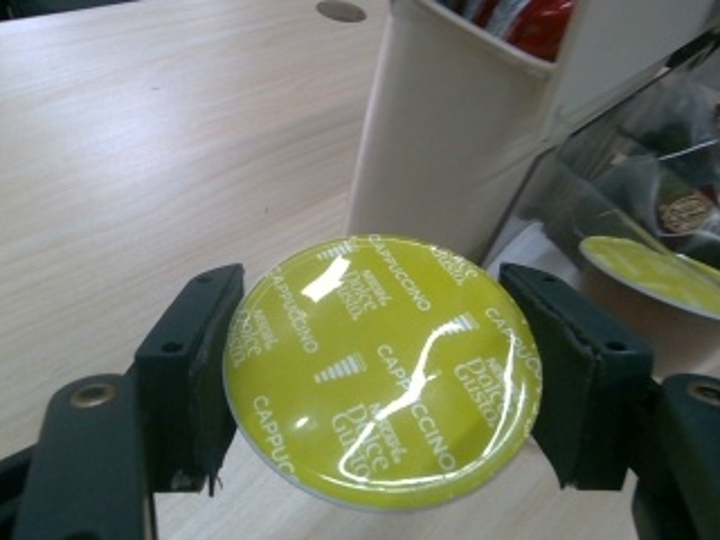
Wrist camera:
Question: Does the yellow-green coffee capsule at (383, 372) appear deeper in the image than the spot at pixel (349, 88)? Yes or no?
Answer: No

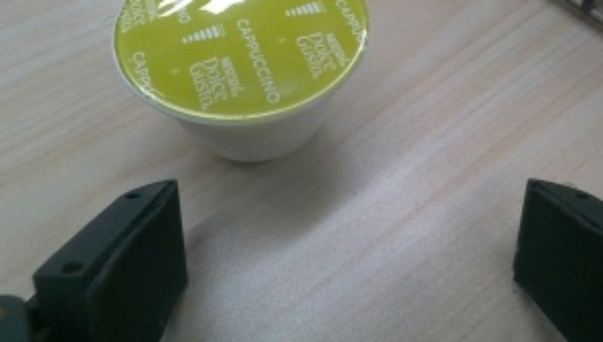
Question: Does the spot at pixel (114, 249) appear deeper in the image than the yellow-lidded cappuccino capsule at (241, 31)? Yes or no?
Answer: No

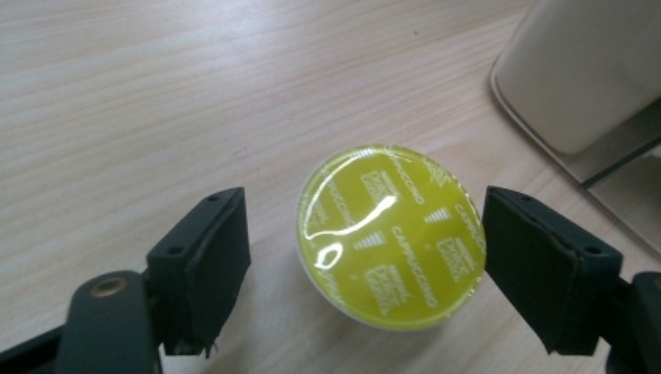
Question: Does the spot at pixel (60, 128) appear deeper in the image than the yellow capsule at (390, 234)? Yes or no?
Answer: Yes

